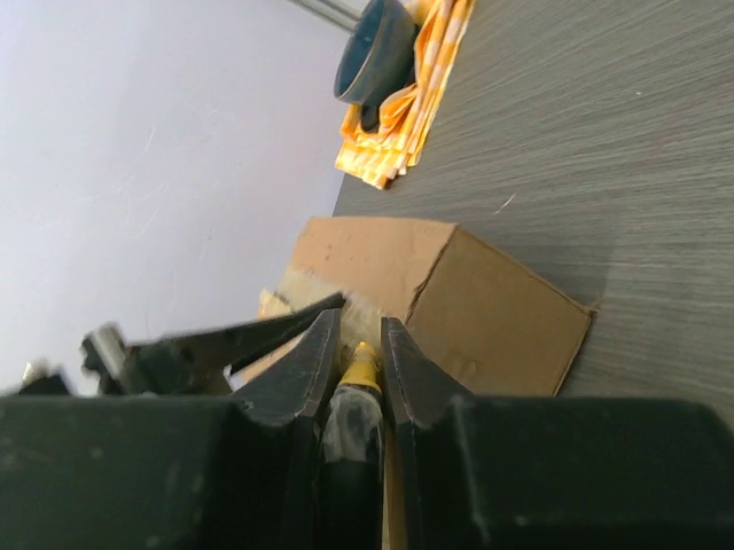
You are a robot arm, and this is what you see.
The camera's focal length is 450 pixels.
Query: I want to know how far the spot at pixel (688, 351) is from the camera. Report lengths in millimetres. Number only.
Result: 197
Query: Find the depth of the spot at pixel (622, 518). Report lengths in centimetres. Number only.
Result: 2.9
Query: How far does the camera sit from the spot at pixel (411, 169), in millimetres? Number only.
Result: 514
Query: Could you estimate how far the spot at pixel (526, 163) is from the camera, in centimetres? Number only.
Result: 33.3
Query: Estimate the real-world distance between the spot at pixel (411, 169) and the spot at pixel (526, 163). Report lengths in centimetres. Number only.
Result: 19.7
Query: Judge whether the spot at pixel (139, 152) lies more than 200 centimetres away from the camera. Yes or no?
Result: No.
